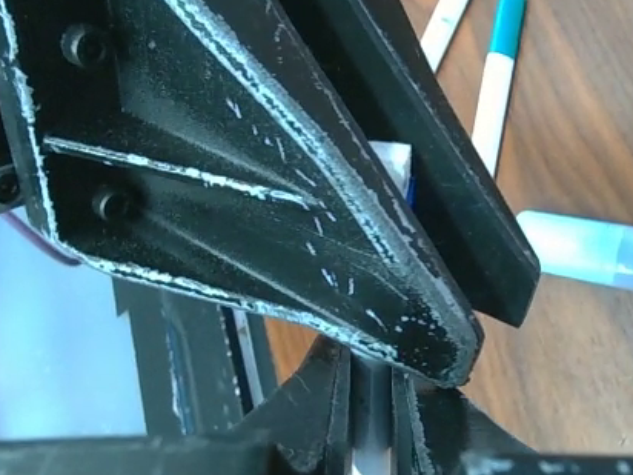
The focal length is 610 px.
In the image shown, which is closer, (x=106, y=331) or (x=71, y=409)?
(x=106, y=331)

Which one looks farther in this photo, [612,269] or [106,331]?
[106,331]

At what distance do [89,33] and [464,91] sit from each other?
22.1 cm

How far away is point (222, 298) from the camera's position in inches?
4.31

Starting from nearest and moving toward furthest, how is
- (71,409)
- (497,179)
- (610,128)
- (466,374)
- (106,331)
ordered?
1. (466,374)
2. (610,128)
3. (497,179)
4. (106,331)
5. (71,409)

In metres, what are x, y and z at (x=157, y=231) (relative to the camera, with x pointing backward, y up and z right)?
(-0.118, 0.001, -0.030)

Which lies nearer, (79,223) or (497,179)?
(79,223)

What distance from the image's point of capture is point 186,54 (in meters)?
0.10

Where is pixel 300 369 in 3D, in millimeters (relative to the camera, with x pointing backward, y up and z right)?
(-108, -23, -3)

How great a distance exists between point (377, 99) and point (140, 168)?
41 millimetres

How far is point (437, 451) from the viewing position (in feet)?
0.23

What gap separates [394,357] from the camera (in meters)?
0.10

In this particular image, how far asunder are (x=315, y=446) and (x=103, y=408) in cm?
48.2

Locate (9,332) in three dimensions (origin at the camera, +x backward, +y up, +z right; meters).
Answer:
(-0.667, -0.101, -0.322)

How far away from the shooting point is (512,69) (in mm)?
271

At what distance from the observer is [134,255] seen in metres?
0.12

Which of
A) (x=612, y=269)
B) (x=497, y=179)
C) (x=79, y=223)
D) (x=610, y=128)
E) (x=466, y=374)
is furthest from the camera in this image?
(x=497, y=179)

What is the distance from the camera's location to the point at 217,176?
0.10m

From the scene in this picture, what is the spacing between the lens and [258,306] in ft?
0.35

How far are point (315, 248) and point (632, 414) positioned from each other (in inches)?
7.16

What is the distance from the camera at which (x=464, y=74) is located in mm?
292

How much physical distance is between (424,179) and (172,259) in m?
0.05

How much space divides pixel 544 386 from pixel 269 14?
0.690 feet
